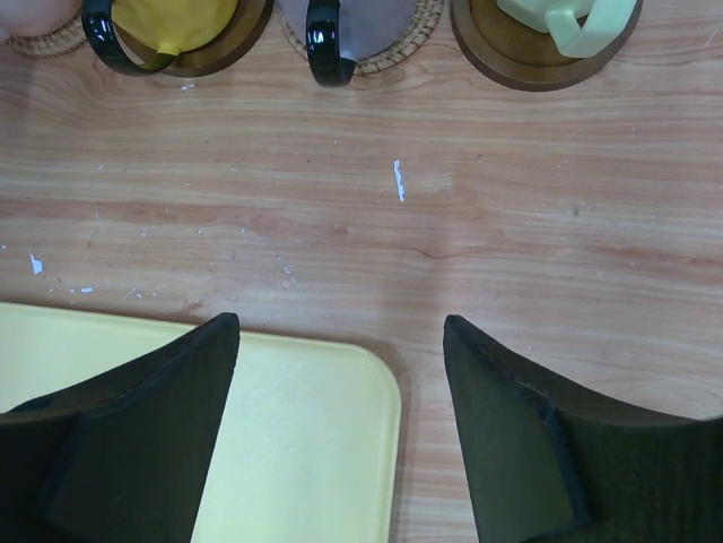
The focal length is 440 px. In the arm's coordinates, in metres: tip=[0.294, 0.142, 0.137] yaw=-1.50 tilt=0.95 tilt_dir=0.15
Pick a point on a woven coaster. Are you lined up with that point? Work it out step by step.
Woven coaster: at (418, 34)
Going straight down, the gripper lands at: (369, 317)
Offset right in the picture ~ 0.031 m
Offset up in the picture ~ 0.175 m
Picture right, in the arm's axes = (cos(yaw), sin(yaw)) = (cos(-1.50), sin(-1.50)) = (0.071, -0.997)
Picture up, in the arm's axes = (-sin(yaw), cos(yaw)) = (0.997, 0.071)
Move = offset right * picture right + offset up * picture up = 0.031 * (0.071, -0.997) + 0.175 * (0.997, 0.071) = (0.177, -0.018) m
Target = tip + move = (0.294, 0.142) + (0.177, -0.018) = (0.471, 0.124) m
Length of the move = sqrt(0.177**2 + (-0.018)**2) = 0.178 m
Lined up (within 0.02 m)? 0.178 >= 0.02, so no
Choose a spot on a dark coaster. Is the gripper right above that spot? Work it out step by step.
Dark coaster: at (521, 57)
Going straight down, the gripper lands at: (369, 317)
Offset right in the picture ~ 0.091 m
Offset up in the picture ~ 0.155 m
Picture right, in the arm's axes = (cos(yaw), sin(yaw)) = (cos(-1.50), sin(-1.50)) = (0.071, -0.997)
Picture up, in the arm's axes = (-sin(yaw), cos(yaw)) = (0.997, 0.071)
Move = offset right * picture right + offset up * picture up = 0.091 * (0.071, -0.997) + 0.155 * (0.997, 0.071) = (0.161, -0.080) m
Target = tip + move = (0.294, 0.142) + (0.161, -0.080) = (0.455, 0.062) m
Length of the move = sqrt(0.161**2 + (-0.080)**2) = 0.180 m
Lined up (within 0.02 m)? 0.180 >= 0.02, so no
